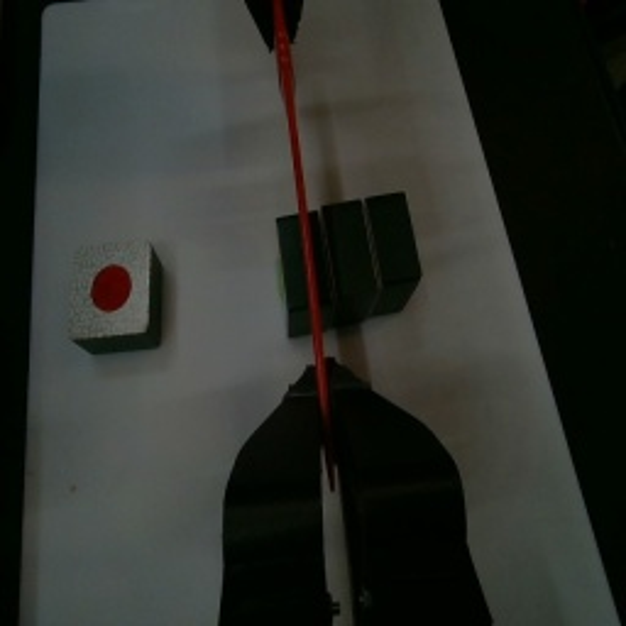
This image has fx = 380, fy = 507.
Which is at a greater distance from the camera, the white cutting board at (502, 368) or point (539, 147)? point (539, 147)
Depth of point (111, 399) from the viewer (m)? roughly 0.176 meters
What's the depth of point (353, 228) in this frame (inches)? roughly 6.0 inches
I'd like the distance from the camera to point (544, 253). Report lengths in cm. roughly 19.7 centimeters
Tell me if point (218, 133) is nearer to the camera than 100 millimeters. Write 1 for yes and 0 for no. 0
